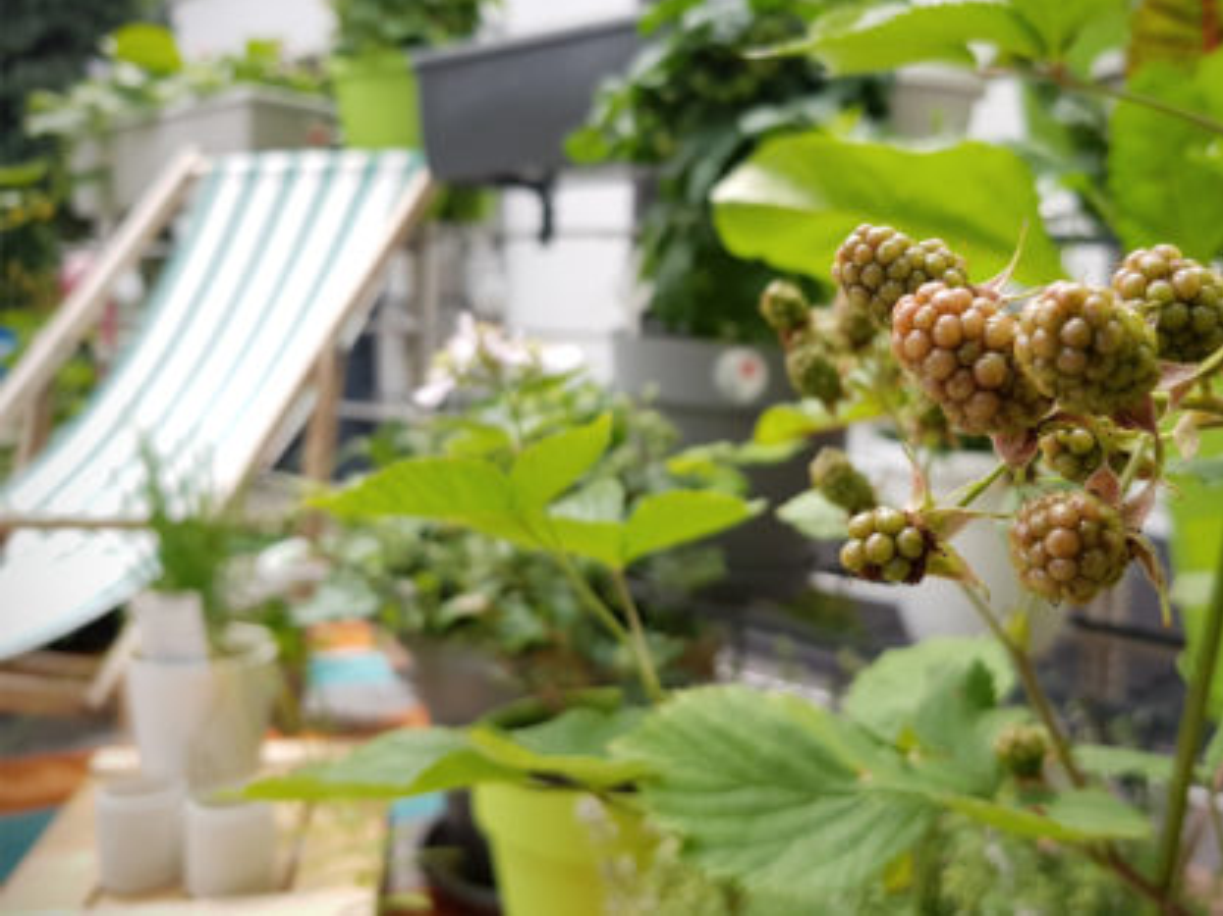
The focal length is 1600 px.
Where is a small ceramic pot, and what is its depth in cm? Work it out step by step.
Location: (139, 835)
Edges: (134, 893), (142, 779)
Size in the image = sqrt((142 - 134)**2 + (893 - 779)**2) = 114 px
Actual size ~ 8.0 cm
Depth = focal length * actual size / size in the image = 1600 * 8.0 / 114 = 112.3 cm
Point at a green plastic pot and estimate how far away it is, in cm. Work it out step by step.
Location: (375, 101)
Edges: (358, 57), (396, 145)
Size in the image = sqrt((396 - 358)**2 + (145 - 57)**2) = 96 px
Actual size ~ 13.4 cm
Depth = focal length * actual size / size in the image = 1600 * 13.4 / 96 = 223.3 cm
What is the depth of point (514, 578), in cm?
118.5
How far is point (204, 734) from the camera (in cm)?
122.9
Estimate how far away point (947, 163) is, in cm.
56.5
